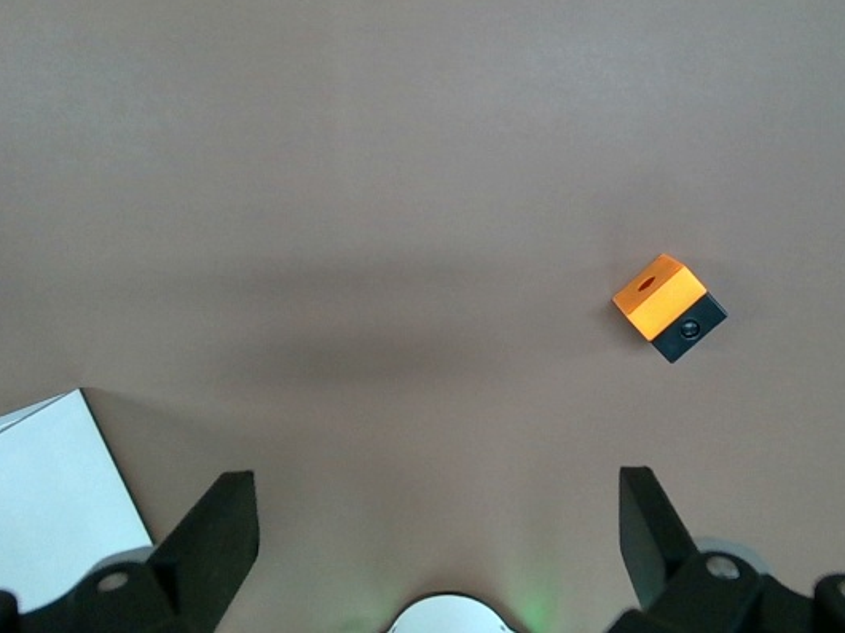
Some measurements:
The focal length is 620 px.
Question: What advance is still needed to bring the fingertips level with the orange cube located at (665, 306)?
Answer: 0.404 m

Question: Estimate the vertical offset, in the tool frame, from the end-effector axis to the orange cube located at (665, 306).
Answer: Down 0.038 m

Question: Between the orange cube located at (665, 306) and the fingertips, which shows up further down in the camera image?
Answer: The fingertips

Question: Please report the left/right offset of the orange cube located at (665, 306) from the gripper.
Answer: Right 0.187 m

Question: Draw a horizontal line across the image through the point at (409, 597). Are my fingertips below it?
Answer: No

